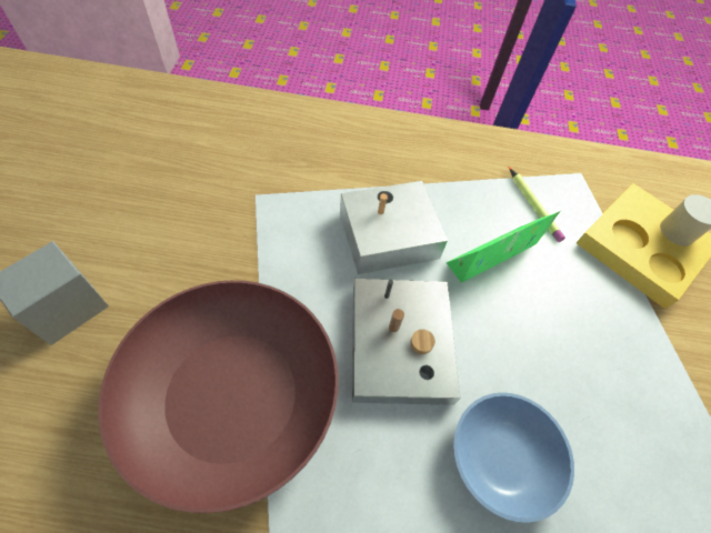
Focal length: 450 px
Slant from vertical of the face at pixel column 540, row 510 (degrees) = 34
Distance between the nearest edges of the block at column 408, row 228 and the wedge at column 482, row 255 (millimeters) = 7
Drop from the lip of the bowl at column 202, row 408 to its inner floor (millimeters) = 41
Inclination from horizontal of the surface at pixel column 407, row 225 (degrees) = 0
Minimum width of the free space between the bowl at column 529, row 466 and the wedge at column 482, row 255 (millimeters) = 123
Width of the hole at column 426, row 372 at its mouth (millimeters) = 14
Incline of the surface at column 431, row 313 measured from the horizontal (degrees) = 0
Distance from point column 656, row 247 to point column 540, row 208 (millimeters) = 126
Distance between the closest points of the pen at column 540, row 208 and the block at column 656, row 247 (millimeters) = 14
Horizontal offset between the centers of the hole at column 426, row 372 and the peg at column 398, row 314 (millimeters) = 51
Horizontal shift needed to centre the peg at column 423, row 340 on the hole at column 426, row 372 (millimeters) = 27
